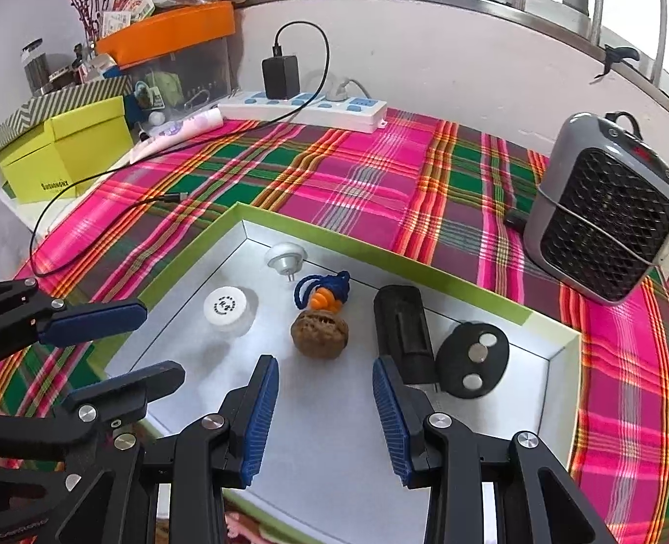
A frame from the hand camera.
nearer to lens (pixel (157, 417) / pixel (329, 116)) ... pixel (157, 417)
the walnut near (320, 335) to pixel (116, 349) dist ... 0.120 m
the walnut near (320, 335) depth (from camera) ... 0.147 m
